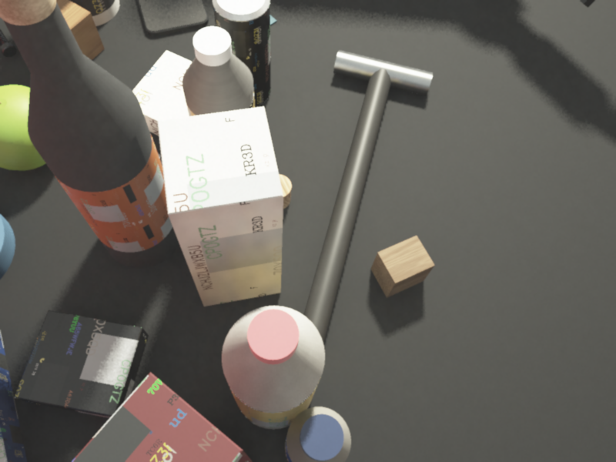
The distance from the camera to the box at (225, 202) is fourteen inches.
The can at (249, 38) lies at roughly twenty inches from the camera.
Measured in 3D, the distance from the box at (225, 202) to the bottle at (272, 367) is four inches.
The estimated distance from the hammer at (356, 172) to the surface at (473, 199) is five inches.
